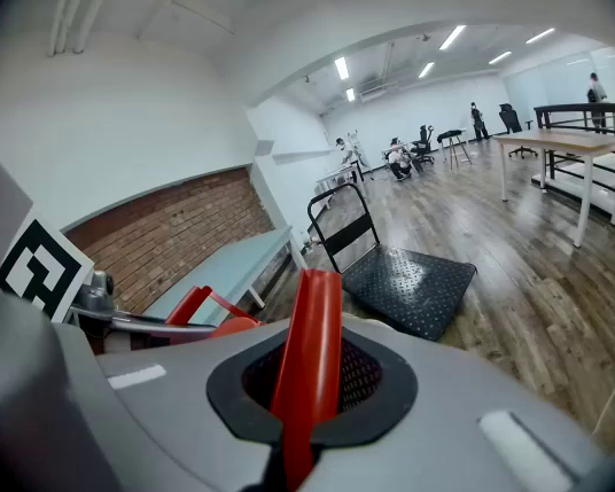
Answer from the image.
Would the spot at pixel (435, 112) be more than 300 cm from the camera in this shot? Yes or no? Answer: yes
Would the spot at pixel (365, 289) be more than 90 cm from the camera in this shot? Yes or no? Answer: yes
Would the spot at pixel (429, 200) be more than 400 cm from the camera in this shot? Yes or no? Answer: no
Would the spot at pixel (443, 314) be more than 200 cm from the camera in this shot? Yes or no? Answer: no
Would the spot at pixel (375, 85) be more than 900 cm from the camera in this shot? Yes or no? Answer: no
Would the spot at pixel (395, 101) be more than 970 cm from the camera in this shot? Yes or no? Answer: no
